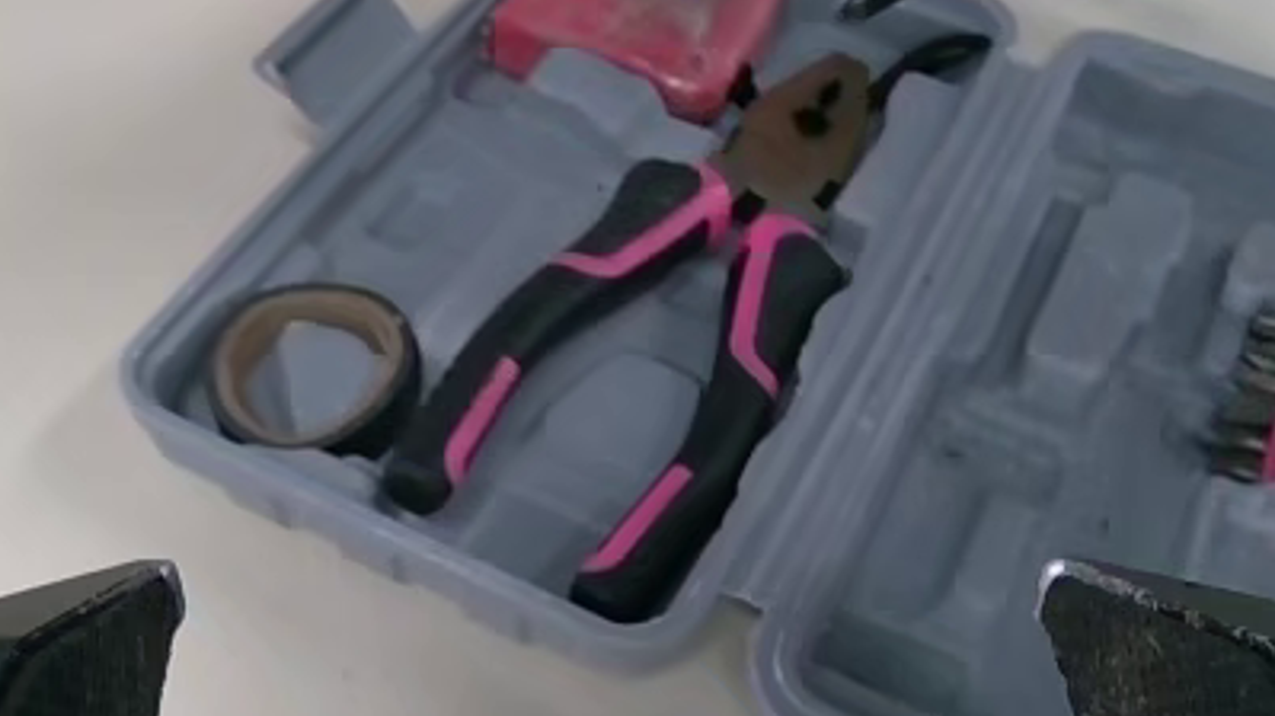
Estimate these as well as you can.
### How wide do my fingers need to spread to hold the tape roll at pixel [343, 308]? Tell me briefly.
Roughly 1.6 inches.

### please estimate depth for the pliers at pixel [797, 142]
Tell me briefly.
11.1 inches, roughly.

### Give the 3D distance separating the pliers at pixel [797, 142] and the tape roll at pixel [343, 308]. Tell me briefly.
Close to 4.3 inches.

